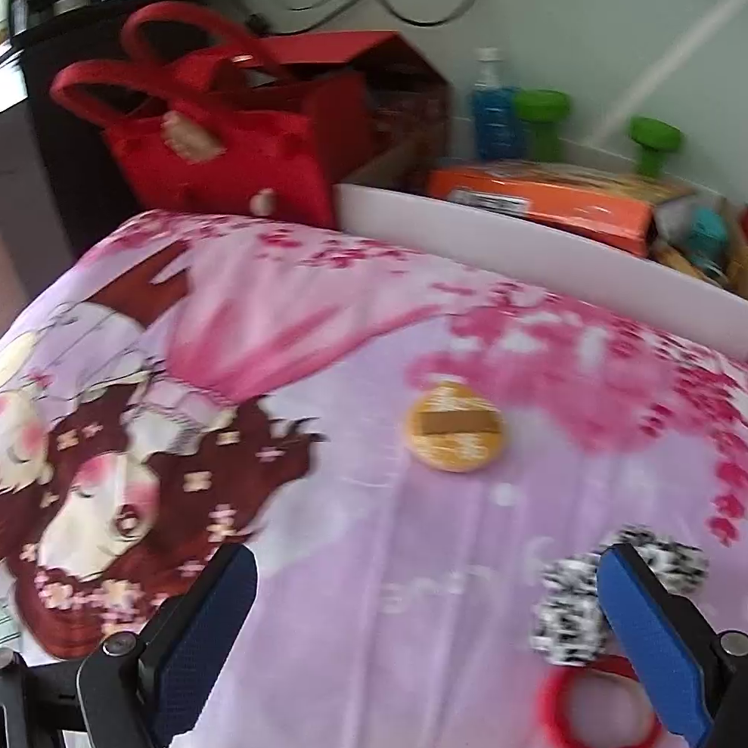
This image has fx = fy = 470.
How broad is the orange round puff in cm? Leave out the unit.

5

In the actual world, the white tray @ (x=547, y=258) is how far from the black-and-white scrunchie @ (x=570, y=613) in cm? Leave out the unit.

29

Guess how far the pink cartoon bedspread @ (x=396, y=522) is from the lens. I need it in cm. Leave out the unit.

22

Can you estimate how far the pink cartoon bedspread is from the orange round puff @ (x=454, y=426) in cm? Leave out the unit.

6

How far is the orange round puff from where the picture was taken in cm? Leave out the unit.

24

